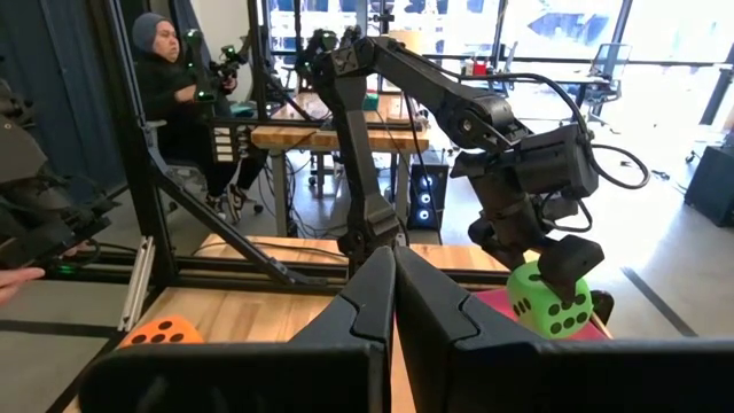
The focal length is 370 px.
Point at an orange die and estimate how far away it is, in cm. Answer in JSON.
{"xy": [166, 330], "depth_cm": 47.8}
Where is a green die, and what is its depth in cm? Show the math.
Pixel: (554, 319)
Edges: (507, 286), (588, 317)
Apparent size = √((588 − 507)² + (317 − 286)²) = 87 px
Real size ≈ 10.0 cm
Distance from the camera = focal length × real size / apparent size = 370 × 10.0 / 87 = 42.5 cm
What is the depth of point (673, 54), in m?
4.008
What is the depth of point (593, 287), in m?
2.029
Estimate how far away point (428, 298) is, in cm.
7.4
